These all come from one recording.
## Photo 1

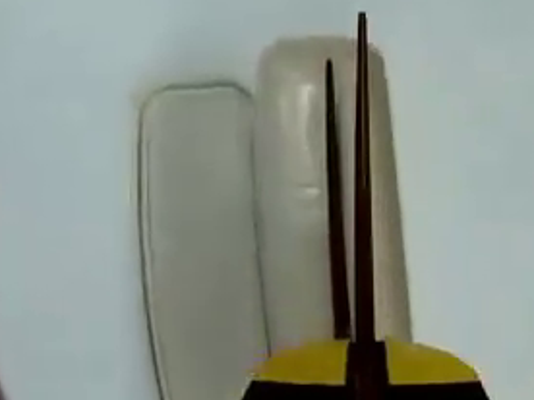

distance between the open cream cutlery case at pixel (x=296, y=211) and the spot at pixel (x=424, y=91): 8.5 cm
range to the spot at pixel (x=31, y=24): 19.0 cm
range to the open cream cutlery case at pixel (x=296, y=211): 16.5 cm
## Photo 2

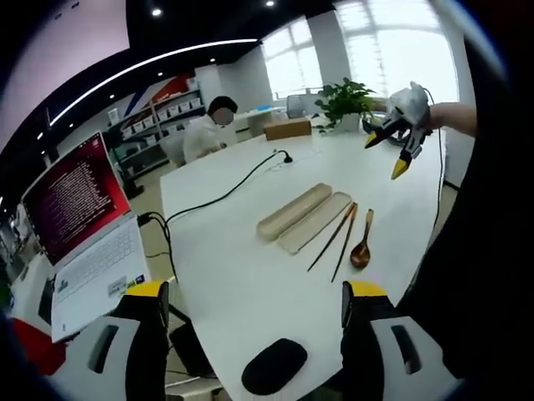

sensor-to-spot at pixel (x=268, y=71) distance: 359.3 cm
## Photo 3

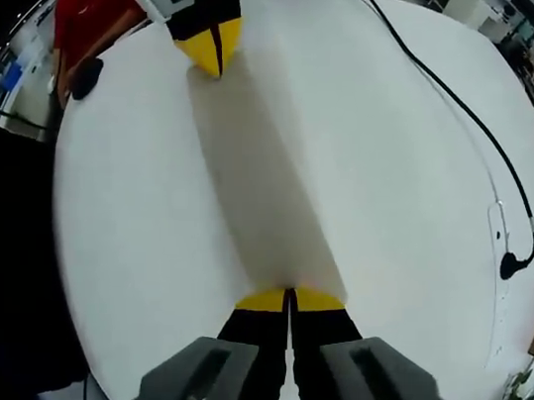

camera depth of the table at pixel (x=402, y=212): 15.1 cm
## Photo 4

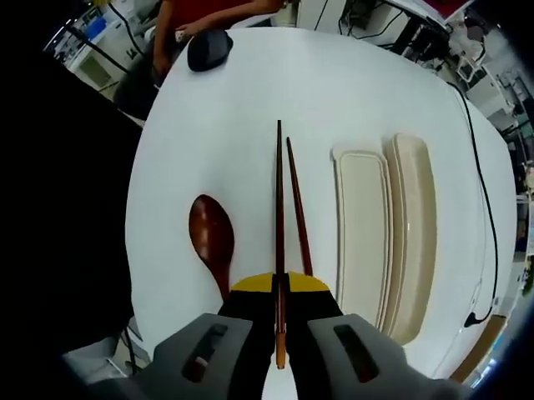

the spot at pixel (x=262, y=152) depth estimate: 16.0 cm
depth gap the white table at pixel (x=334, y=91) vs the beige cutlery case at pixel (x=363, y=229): 2.5 cm
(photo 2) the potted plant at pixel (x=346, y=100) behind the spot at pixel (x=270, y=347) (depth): 69.6 cm
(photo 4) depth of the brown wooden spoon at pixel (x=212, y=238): 13.2 cm
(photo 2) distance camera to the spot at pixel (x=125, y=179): 321.6 cm
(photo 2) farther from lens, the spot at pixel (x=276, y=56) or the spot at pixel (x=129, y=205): The spot at pixel (x=276, y=56)
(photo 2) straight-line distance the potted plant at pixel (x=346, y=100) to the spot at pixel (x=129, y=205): 119.3 cm
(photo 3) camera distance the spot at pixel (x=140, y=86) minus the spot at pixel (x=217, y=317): 5.2 cm
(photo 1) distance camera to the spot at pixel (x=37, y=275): 17.2 cm
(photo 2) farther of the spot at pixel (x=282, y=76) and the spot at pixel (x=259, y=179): The spot at pixel (x=282, y=76)
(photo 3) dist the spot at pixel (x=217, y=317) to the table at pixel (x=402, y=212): 17.6 cm
